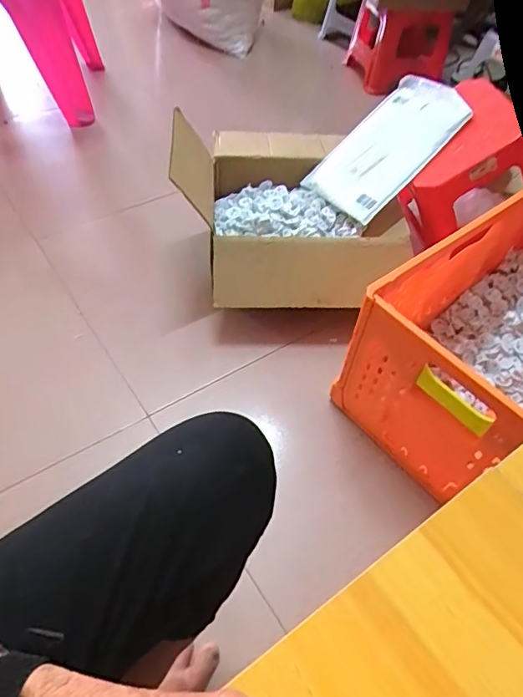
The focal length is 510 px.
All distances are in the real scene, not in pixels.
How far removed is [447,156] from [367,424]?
1.882 ft

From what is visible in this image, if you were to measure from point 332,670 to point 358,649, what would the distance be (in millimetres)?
19

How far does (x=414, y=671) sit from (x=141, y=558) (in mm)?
216

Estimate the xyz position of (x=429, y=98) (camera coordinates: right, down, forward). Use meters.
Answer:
(0.367, -0.545, 1.106)

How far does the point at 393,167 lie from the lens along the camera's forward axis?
1.086 metres

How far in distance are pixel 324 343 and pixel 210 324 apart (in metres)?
0.254

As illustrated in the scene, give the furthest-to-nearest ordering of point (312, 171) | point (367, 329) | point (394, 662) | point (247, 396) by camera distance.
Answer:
point (312, 171) → point (247, 396) → point (367, 329) → point (394, 662)

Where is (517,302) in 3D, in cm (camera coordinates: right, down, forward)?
(54.2, -9.6, 107.5)

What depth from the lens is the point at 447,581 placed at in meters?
0.317

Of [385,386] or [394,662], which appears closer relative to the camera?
[394,662]

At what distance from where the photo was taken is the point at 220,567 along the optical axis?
442 millimetres

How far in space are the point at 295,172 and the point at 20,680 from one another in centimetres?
114.7

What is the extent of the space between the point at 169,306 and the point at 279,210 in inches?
20.17

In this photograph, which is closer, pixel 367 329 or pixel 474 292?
pixel 367 329

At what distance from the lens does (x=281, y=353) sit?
1.046 meters

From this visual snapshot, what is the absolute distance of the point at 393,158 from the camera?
109.0 cm

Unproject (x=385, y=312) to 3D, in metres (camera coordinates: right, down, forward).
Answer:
(0.185, -0.054, 0.756)

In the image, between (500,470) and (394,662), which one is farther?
(500,470)

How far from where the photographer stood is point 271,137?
1.247 meters

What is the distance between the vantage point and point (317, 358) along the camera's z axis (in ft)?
3.407

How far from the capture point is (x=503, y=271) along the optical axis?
1.116 m

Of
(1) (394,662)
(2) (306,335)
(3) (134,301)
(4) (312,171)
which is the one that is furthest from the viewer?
(3) (134,301)

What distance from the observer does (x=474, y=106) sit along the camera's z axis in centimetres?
102.7
